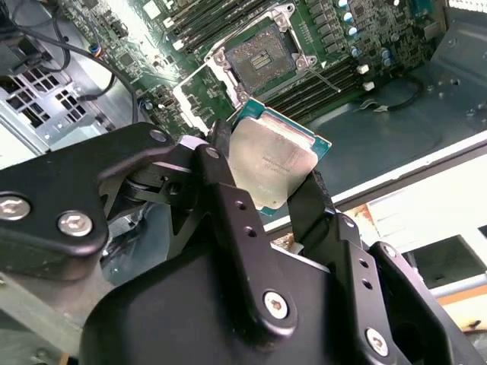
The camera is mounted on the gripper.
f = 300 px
how wide is the black cpu socket, more than 4 cm?
[1] No
[2] Yes
Answer:
2
What's the range from the camera to the black cpu socket?
[1] 239.0 cm
[2] 121.6 cm
[3] 61.9 cm
[4] 31.5 cm
Answer:
4
